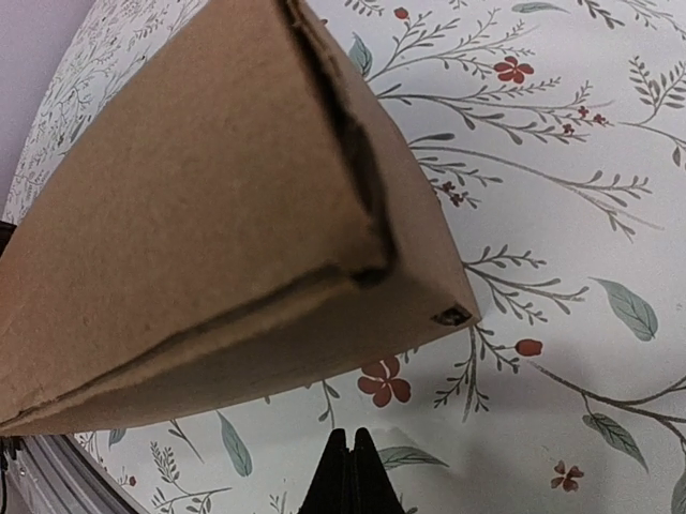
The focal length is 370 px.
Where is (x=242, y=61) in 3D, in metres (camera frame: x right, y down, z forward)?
(-0.013, -0.024, 0.040)

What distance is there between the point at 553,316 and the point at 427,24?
12.9 cm

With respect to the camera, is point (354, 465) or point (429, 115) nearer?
point (354, 465)

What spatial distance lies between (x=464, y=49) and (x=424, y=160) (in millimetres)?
53

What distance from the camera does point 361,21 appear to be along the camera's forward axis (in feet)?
0.499

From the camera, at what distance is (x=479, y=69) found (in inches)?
4.82

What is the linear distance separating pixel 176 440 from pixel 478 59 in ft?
0.710

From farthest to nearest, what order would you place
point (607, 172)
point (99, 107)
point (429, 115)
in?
point (99, 107)
point (429, 115)
point (607, 172)

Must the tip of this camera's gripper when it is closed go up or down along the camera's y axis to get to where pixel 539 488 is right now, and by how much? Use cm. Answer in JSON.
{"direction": "down", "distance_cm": 2.0}

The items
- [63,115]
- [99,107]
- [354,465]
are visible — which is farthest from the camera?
[63,115]

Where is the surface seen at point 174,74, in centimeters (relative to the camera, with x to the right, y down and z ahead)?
(-2.4, -2.6, 4.4)

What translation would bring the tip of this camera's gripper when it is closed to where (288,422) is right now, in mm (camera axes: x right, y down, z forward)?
(-22, 10, 34)

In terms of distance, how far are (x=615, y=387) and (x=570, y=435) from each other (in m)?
0.020

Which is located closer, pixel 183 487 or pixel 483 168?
pixel 483 168

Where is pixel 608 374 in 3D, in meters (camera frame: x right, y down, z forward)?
(0.079, 0.036, 0.086)

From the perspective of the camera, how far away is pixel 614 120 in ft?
0.319

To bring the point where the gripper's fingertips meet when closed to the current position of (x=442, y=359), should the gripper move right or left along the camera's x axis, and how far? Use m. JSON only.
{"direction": "right", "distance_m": 0.030}

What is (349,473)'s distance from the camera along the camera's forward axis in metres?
0.073

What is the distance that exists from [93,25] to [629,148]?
0.647 m

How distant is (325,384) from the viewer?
0.124 metres

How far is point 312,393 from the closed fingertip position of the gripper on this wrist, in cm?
3.5

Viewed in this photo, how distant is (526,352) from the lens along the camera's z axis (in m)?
0.099

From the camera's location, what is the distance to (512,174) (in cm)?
11.1

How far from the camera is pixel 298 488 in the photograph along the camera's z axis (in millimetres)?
120

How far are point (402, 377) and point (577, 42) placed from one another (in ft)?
0.470

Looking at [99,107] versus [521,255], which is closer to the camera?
[521,255]

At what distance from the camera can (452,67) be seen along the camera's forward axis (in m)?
0.127
